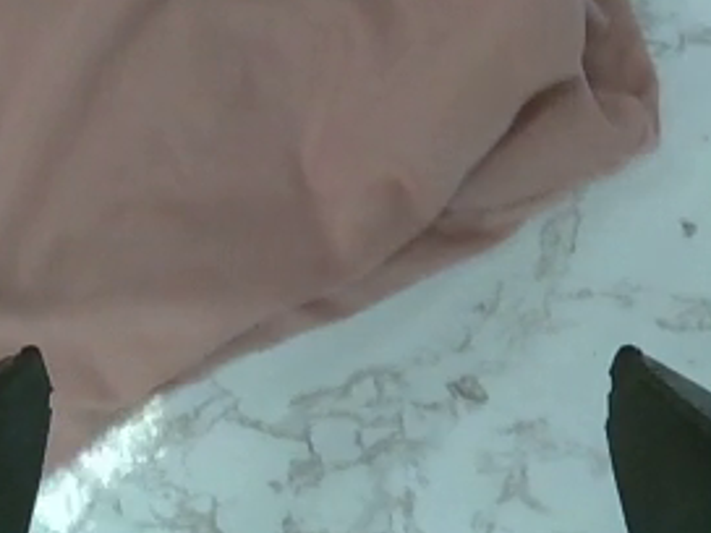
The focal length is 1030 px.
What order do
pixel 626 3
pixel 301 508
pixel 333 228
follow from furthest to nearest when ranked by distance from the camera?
pixel 301 508, pixel 626 3, pixel 333 228

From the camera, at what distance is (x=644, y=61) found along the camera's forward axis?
28.7cm

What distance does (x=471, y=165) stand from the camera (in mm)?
259

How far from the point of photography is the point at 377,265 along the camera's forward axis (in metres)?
0.271

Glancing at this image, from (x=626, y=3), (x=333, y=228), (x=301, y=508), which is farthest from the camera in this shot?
(x=301, y=508)

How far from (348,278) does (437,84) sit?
0.175 ft

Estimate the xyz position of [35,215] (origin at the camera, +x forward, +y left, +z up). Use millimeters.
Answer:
(246, 78, 12)

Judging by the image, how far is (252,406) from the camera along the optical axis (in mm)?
304

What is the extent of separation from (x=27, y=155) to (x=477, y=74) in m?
0.110

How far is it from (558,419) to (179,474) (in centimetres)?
11.6

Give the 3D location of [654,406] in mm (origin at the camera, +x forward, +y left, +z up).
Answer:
(132, -38, -18)

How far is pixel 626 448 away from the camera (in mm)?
145

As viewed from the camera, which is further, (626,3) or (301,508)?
(301,508)

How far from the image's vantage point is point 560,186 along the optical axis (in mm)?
273

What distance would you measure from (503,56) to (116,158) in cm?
9.6

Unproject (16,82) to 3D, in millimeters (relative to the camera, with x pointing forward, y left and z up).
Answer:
(243, 81, 44)

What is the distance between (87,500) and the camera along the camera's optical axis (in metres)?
0.303

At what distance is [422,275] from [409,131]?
5.2 centimetres

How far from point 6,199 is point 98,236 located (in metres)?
0.024

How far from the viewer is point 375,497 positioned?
12.32 inches

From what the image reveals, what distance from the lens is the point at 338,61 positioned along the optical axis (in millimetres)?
255

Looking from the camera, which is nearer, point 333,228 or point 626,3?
point 333,228
